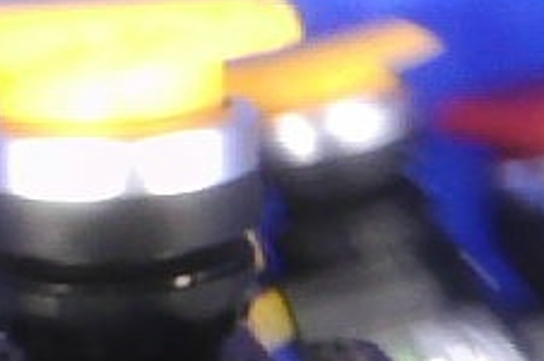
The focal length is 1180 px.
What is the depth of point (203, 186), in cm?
10.1
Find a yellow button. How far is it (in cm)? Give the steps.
Pixel: (355, 61)
Edge pixels: (328, 38), (340, 97)
Span in pixels = √((340 - 328)² + (97 - 38)²) = 60 px
Physical span ≈ 1.0 cm
Distance from the camera = focal length × physical span / span in pixels = 1180 × 1.0 / 60 = 19.7 cm
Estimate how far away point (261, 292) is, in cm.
20.3
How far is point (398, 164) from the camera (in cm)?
20.1
